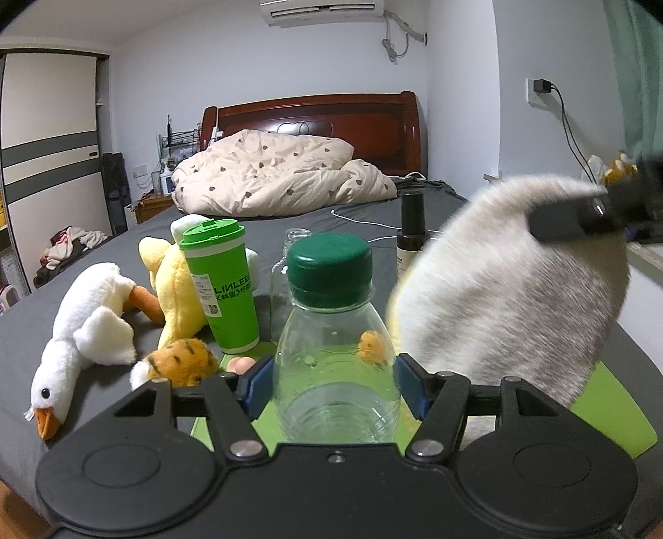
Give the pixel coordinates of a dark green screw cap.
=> x=330, y=271
